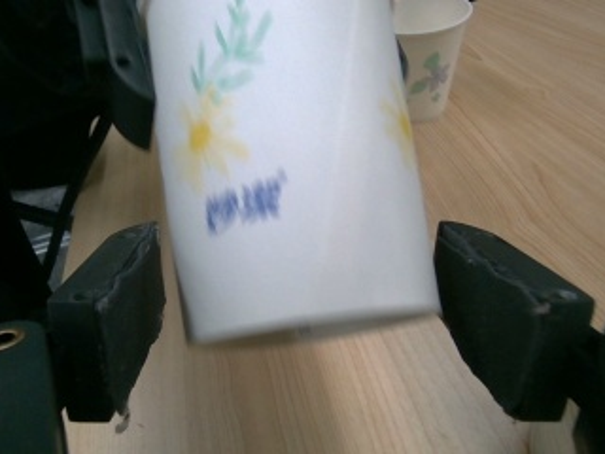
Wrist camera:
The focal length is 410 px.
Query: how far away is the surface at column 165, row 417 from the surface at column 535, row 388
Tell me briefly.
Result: Somewhere around 19.4 cm.
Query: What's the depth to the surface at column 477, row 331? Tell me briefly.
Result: Roughly 8.5 cm from the viewpoint.
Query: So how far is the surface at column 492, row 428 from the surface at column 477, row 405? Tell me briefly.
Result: approx 1.1 cm
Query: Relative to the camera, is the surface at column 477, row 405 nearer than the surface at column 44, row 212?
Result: Yes.
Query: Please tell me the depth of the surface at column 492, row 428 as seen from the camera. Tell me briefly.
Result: Depth: 19.2 cm.
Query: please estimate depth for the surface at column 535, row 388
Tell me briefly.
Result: 7.3 cm.
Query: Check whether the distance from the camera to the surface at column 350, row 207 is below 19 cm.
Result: Yes.
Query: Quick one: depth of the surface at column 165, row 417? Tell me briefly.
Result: Estimated at 21.2 cm.
